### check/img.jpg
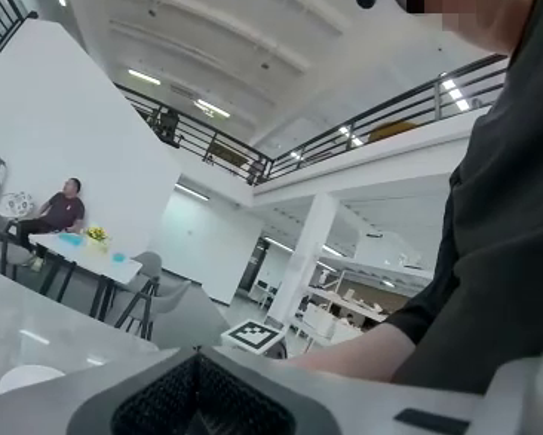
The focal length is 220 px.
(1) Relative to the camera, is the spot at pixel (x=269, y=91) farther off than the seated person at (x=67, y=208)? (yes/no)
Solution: Yes
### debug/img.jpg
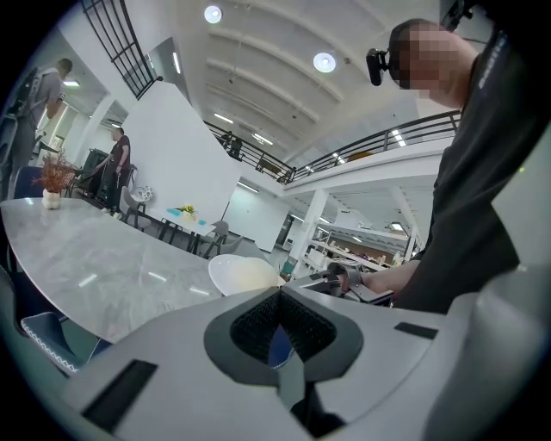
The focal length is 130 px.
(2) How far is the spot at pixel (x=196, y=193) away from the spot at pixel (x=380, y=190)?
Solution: 4.05 m
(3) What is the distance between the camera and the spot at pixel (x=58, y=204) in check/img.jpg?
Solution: 1.98 m
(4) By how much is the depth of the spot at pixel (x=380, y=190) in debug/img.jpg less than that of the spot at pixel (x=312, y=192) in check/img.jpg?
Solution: 1.03 m
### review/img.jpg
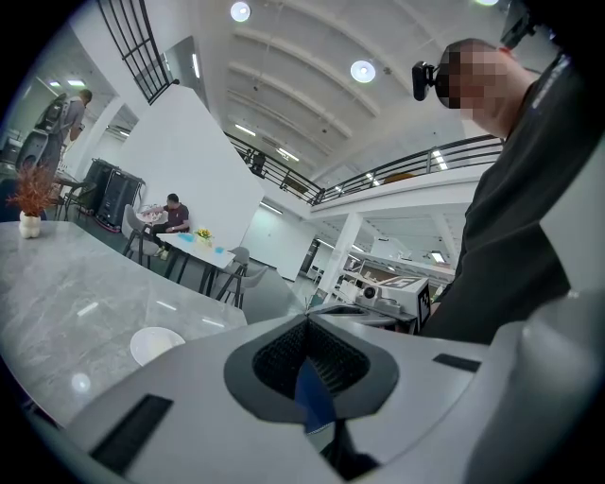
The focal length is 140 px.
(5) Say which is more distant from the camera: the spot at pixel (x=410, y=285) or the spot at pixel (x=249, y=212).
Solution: The spot at pixel (x=249, y=212)
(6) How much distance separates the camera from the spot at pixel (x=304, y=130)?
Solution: 5.21 m
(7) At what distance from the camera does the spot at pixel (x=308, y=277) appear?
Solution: 5.75 m
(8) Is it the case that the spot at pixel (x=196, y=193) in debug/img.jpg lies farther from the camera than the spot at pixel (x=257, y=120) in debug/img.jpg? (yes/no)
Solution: No
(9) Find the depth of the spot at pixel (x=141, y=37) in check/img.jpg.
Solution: 4.72 m
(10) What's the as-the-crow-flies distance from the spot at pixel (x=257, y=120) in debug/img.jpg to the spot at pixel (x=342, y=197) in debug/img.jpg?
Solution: 5.85 m
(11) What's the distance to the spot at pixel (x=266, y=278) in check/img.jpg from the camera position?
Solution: 5.80 m
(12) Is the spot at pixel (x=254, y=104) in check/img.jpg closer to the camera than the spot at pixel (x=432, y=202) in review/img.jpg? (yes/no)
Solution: No
